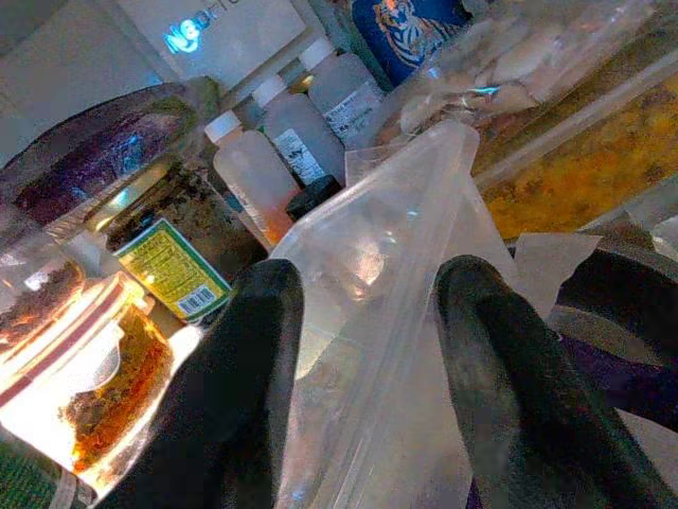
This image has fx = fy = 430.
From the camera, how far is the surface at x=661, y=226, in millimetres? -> The depth is 221 mm.
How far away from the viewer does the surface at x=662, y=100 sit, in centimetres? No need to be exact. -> Roughly 18 cm.
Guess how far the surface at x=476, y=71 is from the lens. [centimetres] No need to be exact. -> The surface at x=476, y=71 sits about 20 cm away.
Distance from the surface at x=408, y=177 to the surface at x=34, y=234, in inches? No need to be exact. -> Roughly 8 in.
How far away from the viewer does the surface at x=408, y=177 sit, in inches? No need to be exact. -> Approximately 6 in.
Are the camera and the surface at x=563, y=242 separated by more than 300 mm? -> No
